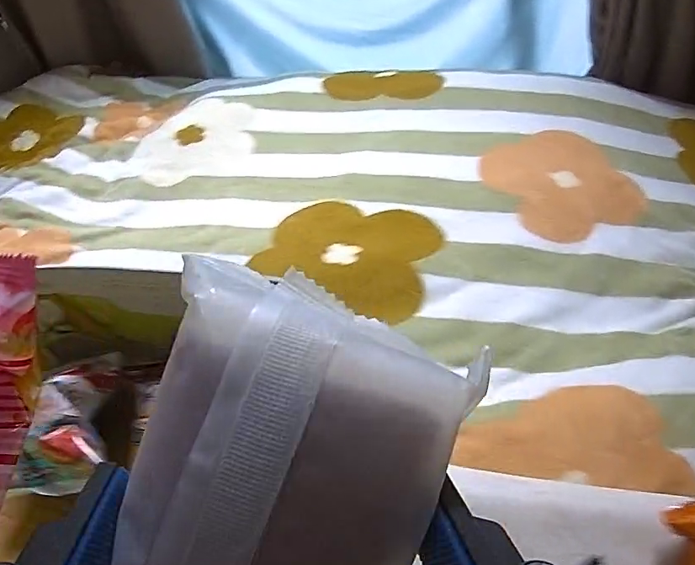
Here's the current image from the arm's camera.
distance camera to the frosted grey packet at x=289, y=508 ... 0.091m.
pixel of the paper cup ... Paper cup not found.
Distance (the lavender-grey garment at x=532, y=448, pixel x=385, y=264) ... Not in the image.
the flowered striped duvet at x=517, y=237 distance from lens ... 0.755m.
